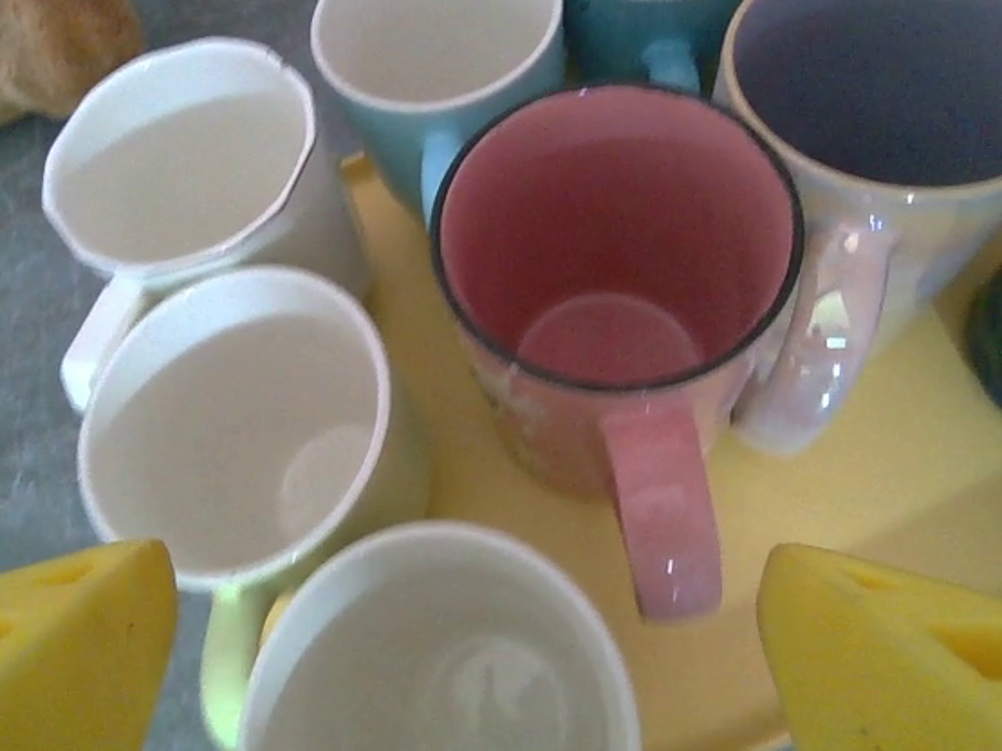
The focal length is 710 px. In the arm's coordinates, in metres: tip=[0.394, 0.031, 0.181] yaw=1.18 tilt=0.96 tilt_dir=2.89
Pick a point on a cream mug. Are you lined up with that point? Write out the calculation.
Cream mug: at (880, 60)
Spot straight below the gripper: (560, 647)
Error right in the image ~ 0.110 m
Error up in the image ~ 0.150 m
Image right, in the arm's axes = (cos(yaw), sin(yaw)) = (cos(1.18), sin(1.18)) = (0.381, 0.925)
Image up, in the arm's axes = (-sin(yaw), cos(yaw)) = (-0.925, 0.381)
Move = error right * image right + error up * image up = 0.110 * (0.381, 0.925) + 0.150 * (-0.925, 0.381) = (-0.097, 0.159) m
Goal = tip + move = (0.394, 0.031) + (-0.097, 0.159) = (0.297, 0.190) m
Distance to move = sqrt((-0.097)**2 + 0.159**2) = 0.186 m
Lined up (within 0.02 m)? 0.186 >= 0.02, so no
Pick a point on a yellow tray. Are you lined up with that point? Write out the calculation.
Yellow tray: at (919, 481)
Spot straight below the gripper: (560, 647)
Error right in the image ~ 0.125 m
Error up in the image ~ 0.049 m
Image right, in the arm's axes = (cos(yaw), sin(yaw)) = (cos(1.18), sin(1.18)) = (0.381, 0.925)
Image up, in the arm's axes = (-sin(yaw), cos(yaw)) = (-0.925, 0.381)
Move = error right * image right + error up * image up = 0.125 * (0.381, 0.925) + 0.049 * (-0.925, 0.381) = (0.002, 0.134) m
Goal = tip + move = (0.394, 0.031) + (0.002, 0.134) = (0.396, 0.165) m
Distance to move = sqrt(0.002**2 + 0.134**2) = 0.134 m
Lined up (within 0.02 m)? 0.134 >= 0.02, so no
